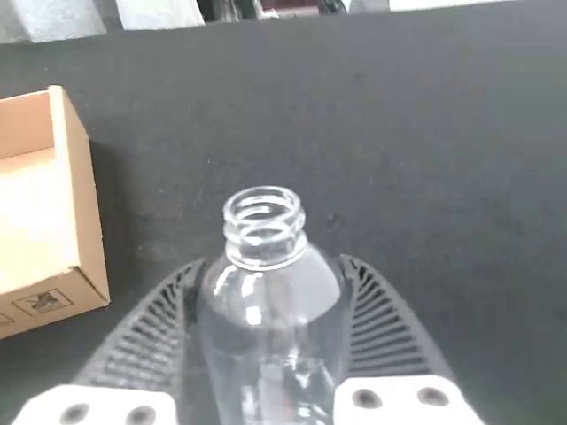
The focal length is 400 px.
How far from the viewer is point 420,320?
238 mm

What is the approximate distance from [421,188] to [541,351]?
12.4cm

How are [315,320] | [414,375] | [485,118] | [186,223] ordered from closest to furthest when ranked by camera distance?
1. [414,375]
2. [315,320]
3. [186,223]
4. [485,118]

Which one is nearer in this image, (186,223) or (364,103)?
(186,223)

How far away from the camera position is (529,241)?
10.42 inches

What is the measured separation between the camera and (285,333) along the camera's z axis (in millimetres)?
107

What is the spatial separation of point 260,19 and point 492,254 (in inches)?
12.27

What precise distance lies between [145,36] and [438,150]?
0.297 meters

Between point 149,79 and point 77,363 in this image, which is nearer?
point 77,363

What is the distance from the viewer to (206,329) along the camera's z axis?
0.372ft

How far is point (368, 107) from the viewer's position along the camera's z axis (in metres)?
0.338

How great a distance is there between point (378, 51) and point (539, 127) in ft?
0.501

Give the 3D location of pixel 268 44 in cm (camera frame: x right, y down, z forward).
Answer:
(-1.0, -15.9, 38.9)

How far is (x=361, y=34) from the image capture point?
1.299ft

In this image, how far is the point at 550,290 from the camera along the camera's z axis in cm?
24.6

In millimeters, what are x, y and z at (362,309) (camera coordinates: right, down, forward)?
(21, 25, 102)

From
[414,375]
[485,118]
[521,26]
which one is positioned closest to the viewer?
[414,375]

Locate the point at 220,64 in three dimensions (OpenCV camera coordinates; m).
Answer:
(-0.054, -0.135, 0.374)

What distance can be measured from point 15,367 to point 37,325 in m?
0.025

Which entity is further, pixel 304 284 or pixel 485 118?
pixel 485 118

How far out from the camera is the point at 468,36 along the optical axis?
0.392 m

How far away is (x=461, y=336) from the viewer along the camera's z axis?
232 millimetres

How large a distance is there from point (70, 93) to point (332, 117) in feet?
0.755
